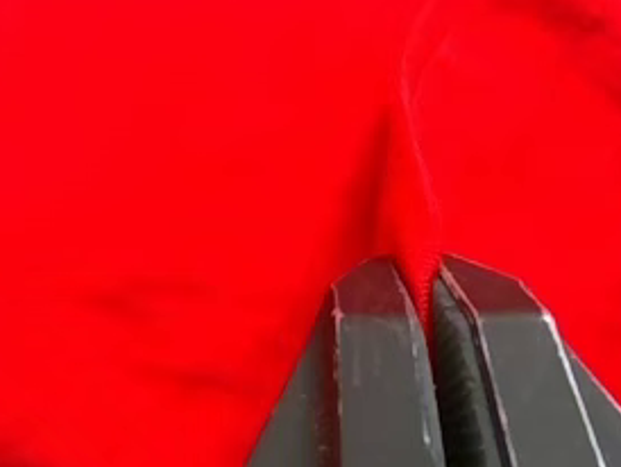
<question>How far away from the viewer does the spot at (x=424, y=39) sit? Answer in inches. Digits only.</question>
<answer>5.6</answer>
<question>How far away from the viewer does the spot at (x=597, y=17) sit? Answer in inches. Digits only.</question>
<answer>6.1</answer>
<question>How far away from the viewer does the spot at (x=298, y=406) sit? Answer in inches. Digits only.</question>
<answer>2.7</answer>
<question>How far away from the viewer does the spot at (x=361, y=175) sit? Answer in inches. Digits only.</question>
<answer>4.6</answer>
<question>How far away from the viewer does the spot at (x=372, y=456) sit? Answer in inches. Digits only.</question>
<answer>2.4</answer>
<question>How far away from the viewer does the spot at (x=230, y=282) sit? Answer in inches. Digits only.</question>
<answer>4.2</answer>
